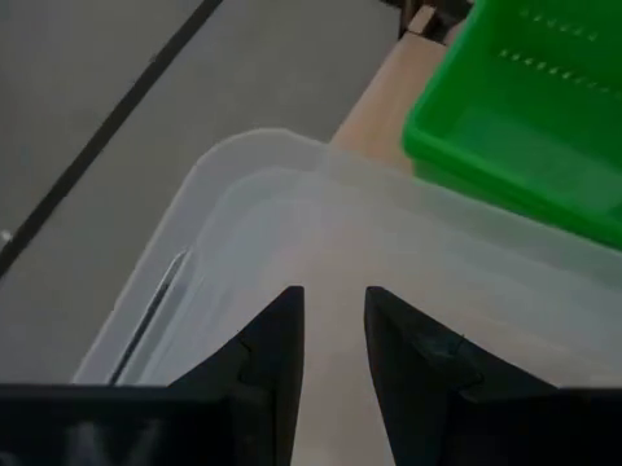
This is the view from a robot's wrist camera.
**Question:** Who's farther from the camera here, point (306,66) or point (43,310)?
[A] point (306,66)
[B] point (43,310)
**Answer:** A

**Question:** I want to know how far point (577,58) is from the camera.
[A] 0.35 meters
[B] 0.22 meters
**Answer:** B

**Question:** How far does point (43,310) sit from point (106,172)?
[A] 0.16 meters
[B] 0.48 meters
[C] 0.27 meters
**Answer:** B

